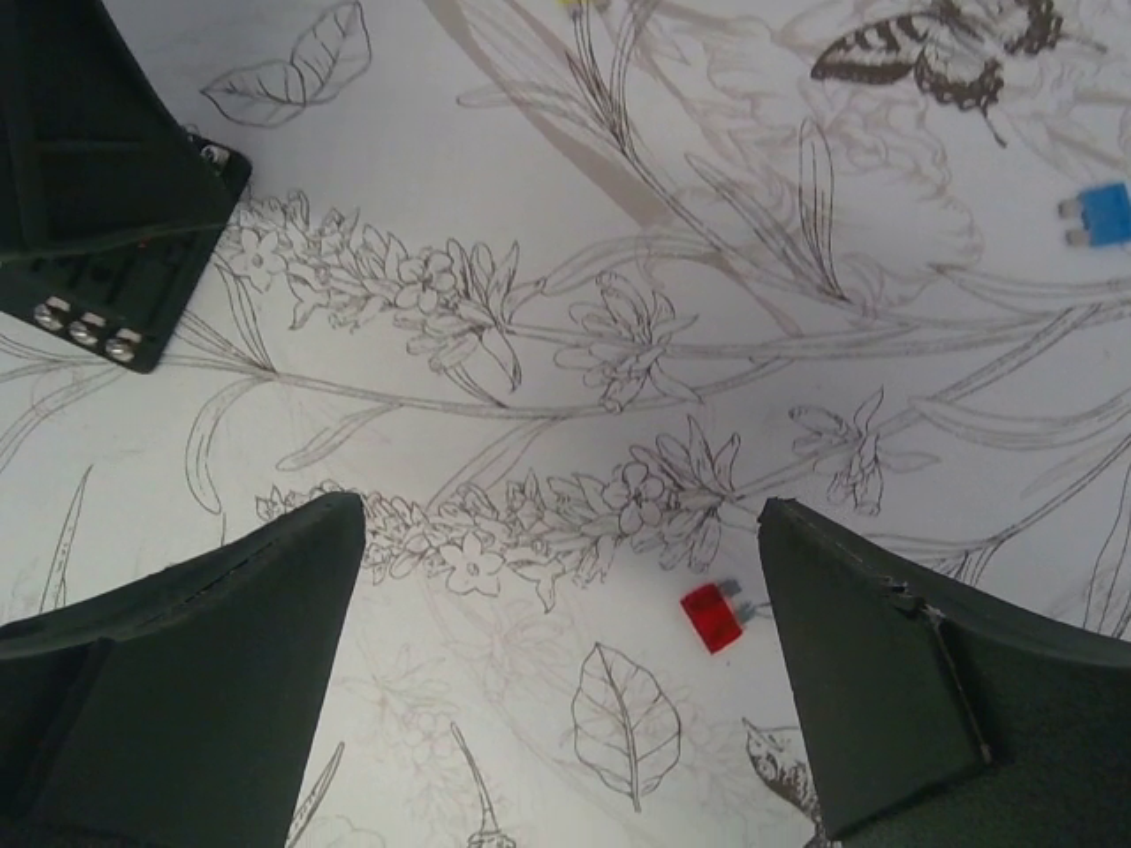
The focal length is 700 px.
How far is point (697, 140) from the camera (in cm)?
23.4
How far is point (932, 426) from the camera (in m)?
0.216
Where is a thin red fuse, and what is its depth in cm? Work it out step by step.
Location: (716, 622)
Opposite edges: (703, 586), (737, 637)
Span in the image = √((737 − 703)² + (637 − 586)²) = 61 px
Physical span ≈ 1.8 cm
Distance = focal length × physical span / span in the image = 700 × 1.8 / 61 = 20.7 cm
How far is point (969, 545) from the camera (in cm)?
21.1
